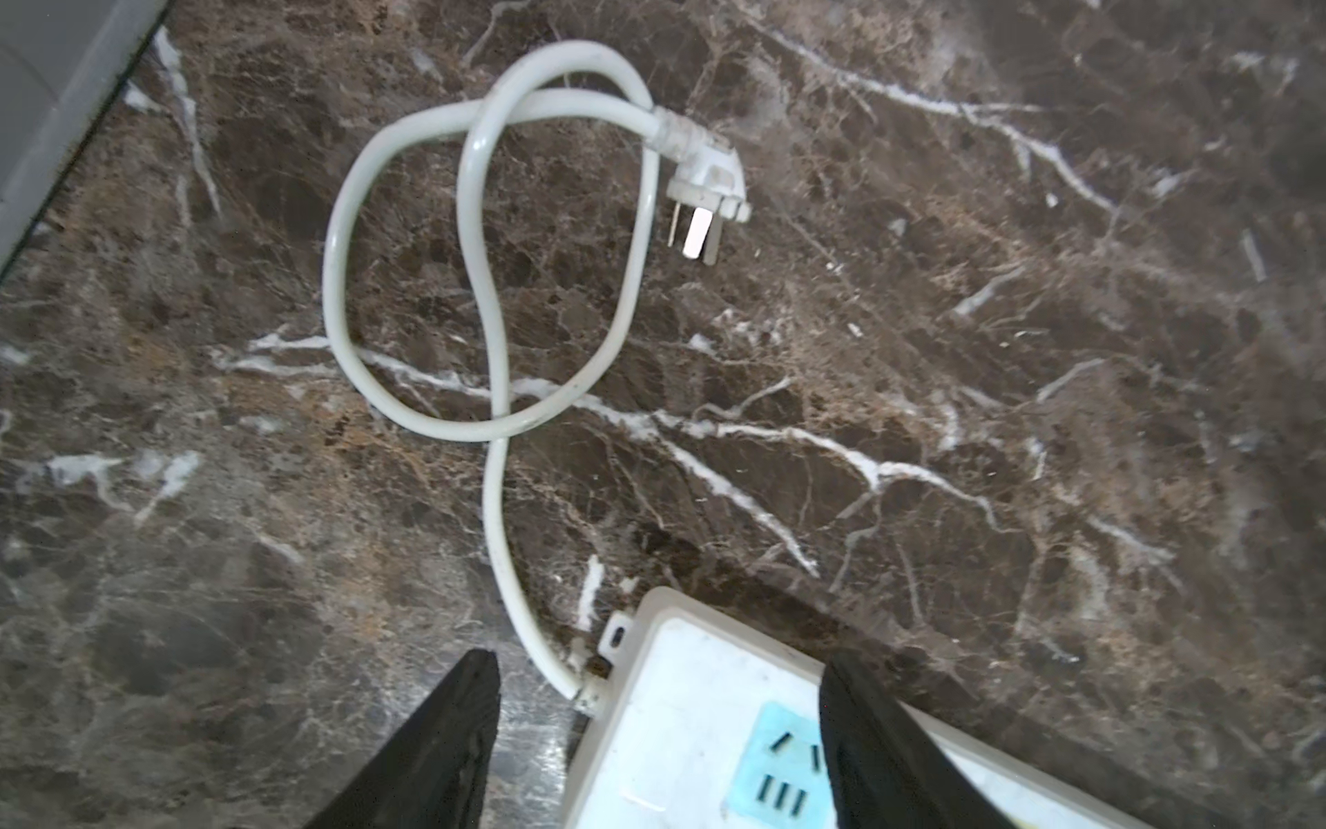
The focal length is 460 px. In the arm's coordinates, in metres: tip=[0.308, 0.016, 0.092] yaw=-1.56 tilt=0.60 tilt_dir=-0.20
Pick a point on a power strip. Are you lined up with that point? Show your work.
Power strip: pixel (697, 752)
Going straight down, the gripper lands at: (625, 581)
Gap right in the image ≈ 0.022 m
Gap up in the image ≈ -0.045 m
Image right, in the arm's axes = (cos(yaw), sin(yaw)) = (cos(-1.56), sin(-1.56)) = (0.011, -1.000)
Image up, in the arm's axes = (-sin(yaw), cos(yaw)) = (1.000, 0.011)
Move = gap right · image right + gap up · image up = 0.022 · (0.011, -1.000) + (-0.045) · (1.000, 0.011) = (-0.045, -0.022) m
New position = tip + move = (0.308, 0.016) + (-0.045, -0.022) = (0.263, -0.006) m
Distance to move = √((-0.045)² + (-0.022)²) = 0.050 m
Lined up (within 0.02 m)? 0.050 ≥ 0.02, so no
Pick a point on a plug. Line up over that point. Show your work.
Plug: pixel (706, 188)
Going straight down, the gripper lands at: (625, 581)
Gap right in the image ≈ 0.025 m
Gap up in the image ≈ 0.132 m
Image right, in the arm's axes = (cos(yaw), sin(yaw)) = (cos(-1.56), sin(-1.56)) = (0.011, -1.000)
Image up, in the arm's axes = (-sin(yaw), cos(yaw)) = (1.000, 0.011)
Move = gap right · image right + gap up · image up = 0.025 · (0.011, -1.000) + 0.132 · (1.000, 0.011) = (0.132, -0.024) m
New position = tip + move = (0.308, 0.016) + (0.132, -0.024) = (0.440, -0.008) m
Distance to move = √(0.132² + (-0.024)²) = 0.134 m
Lined up to begin with (within 0.02 m)? 0.134 ≥ 0.02, so no
